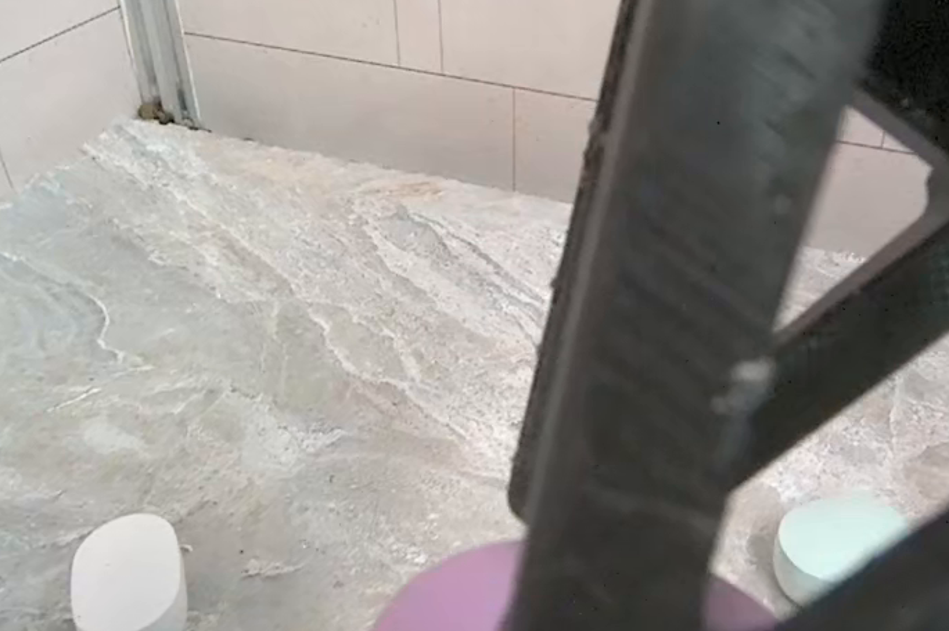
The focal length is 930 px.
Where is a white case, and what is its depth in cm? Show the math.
Location: (126, 594)
Opposite edges: (68, 592), (187, 592)
Apparent size = 187 - 68 = 119 px
True size ≈ 4.6 cm
Depth = focal length * true size / apparent size = 930 * 4.6 / 119 = 35.9 cm
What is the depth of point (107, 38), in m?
0.745
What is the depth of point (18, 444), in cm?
46.5
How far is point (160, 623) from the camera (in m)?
0.361
